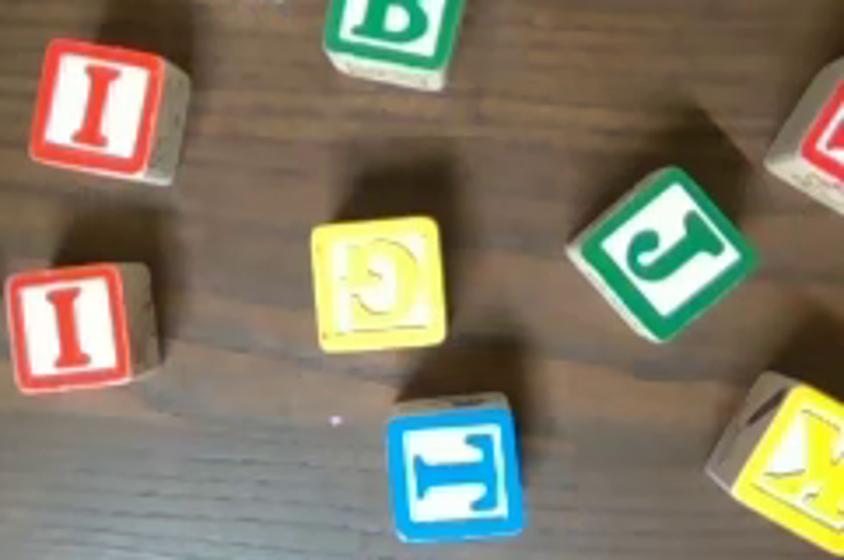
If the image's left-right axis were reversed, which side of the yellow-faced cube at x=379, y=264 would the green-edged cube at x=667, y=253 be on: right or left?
left
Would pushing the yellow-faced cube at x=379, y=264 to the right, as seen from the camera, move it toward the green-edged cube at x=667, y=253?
yes
